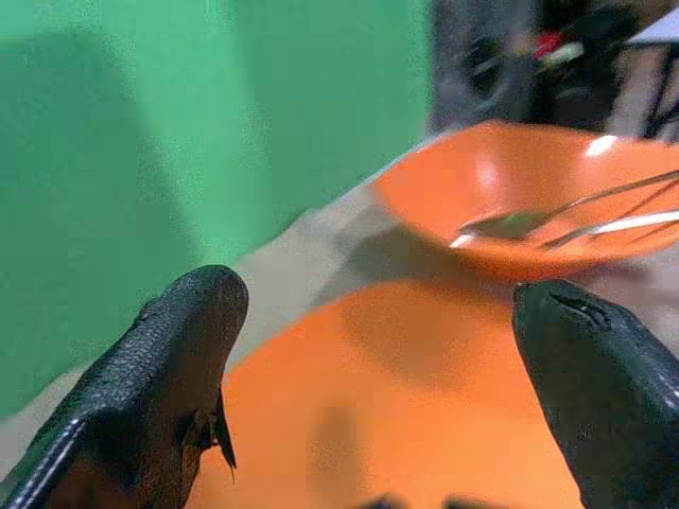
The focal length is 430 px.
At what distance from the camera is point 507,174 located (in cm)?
33.0

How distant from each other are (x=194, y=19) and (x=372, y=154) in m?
0.211

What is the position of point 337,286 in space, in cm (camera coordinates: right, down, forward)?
(-0.4, 2.1, 30.6)

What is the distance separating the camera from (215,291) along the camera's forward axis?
0.083 m

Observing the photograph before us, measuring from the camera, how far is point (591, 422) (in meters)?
0.071

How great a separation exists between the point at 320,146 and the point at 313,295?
0.143 meters

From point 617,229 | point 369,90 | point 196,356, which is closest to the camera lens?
point 196,356

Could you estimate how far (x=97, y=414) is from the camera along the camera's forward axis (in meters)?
0.056

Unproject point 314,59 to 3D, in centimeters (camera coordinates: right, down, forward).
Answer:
(-2.3, -16.0, 35.0)

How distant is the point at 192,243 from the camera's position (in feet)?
1.011

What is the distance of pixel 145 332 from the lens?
0.221 ft

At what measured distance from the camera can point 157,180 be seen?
10.97 inches

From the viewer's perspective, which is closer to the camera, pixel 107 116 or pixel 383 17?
pixel 107 116

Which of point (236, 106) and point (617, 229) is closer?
point (617, 229)

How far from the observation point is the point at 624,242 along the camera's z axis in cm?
22.1

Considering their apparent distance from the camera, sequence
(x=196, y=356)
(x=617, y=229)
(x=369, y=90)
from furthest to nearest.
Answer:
(x=369, y=90)
(x=617, y=229)
(x=196, y=356)

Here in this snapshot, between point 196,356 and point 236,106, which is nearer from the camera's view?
point 196,356

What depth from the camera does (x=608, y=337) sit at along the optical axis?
0.071 meters

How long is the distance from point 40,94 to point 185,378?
227mm

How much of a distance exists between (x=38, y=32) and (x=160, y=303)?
0.725 feet

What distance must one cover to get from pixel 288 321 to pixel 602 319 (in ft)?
0.747

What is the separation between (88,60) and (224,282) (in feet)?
0.712

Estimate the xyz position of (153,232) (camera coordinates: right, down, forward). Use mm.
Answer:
(-125, -16, 285)
